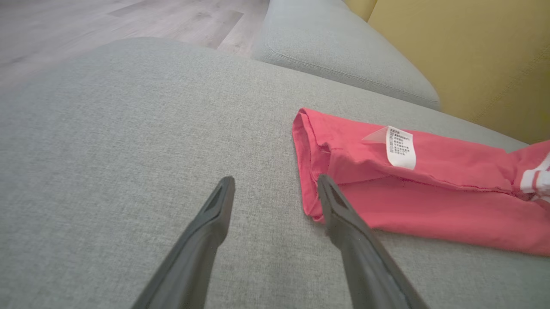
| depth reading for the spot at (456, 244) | 17.6 centimeters. |
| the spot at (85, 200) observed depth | 13.1 centimeters. |
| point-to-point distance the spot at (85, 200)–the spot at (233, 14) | 222.4 centimeters. |
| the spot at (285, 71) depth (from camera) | 35.2 centimeters. |
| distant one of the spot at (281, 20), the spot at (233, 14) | The spot at (233, 14). |
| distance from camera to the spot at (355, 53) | 57.0 centimeters. |
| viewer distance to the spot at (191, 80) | 25.1 centimeters. |
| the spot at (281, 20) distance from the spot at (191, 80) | 58.2 centimeters. |
